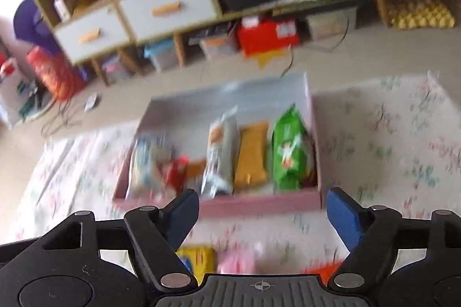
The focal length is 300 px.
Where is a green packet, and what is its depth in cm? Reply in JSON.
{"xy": [292, 149], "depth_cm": 30.0}
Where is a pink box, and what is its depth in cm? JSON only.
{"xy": [184, 116], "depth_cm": 44.8}
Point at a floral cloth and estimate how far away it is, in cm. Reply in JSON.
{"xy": [396, 142], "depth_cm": 33.3}
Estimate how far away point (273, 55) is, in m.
1.082
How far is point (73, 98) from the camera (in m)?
1.292
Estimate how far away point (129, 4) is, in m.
0.953
